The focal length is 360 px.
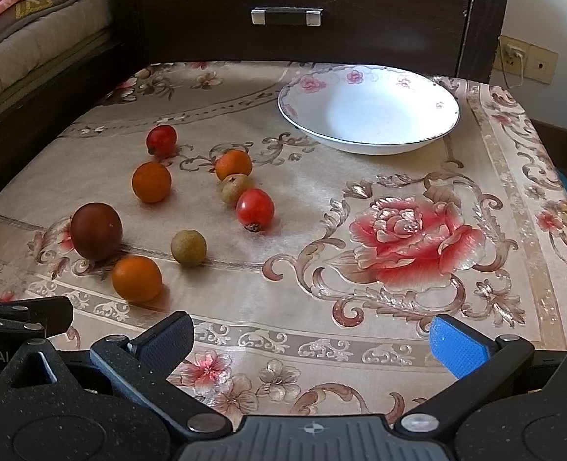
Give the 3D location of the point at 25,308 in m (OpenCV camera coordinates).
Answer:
(-0.102, 0.030, 0.114)

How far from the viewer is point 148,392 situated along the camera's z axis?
0.066m

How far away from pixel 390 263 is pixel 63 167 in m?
0.350

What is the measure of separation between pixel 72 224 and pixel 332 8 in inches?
15.19

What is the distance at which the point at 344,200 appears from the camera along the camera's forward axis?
29.0cm

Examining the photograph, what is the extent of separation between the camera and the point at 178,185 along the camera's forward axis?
319mm

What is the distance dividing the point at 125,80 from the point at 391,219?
18.81 inches

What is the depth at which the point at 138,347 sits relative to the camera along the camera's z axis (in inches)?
3.71

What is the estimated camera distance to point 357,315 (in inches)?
8.51

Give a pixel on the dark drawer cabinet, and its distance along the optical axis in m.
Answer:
(308,4), 0.402 m

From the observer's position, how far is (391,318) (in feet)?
0.696

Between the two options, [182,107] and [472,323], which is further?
[182,107]

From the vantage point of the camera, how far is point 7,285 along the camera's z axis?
9.38 inches

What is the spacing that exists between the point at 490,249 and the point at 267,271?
0.165m

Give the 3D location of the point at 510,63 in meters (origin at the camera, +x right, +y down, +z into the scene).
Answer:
(0.539, -0.407, 0.686)

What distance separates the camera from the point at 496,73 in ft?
2.339

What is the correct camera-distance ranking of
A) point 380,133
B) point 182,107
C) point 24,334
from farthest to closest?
point 182,107, point 380,133, point 24,334

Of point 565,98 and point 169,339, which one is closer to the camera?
point 169,339
